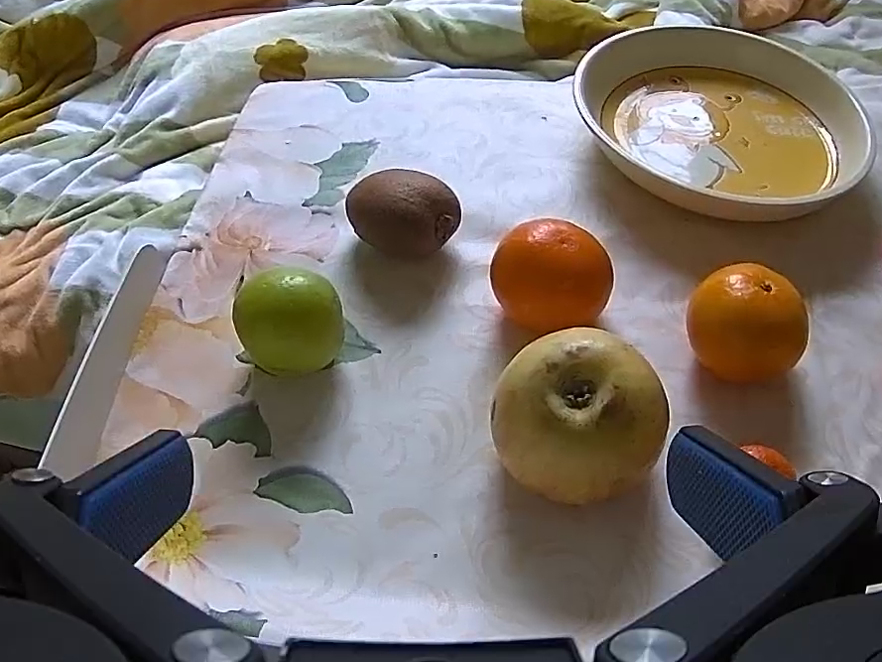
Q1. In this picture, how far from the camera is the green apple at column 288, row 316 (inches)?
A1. around 12.7 in

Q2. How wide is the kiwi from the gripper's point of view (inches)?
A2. around 2.2 in

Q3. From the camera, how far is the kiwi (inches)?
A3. around 14.6 in

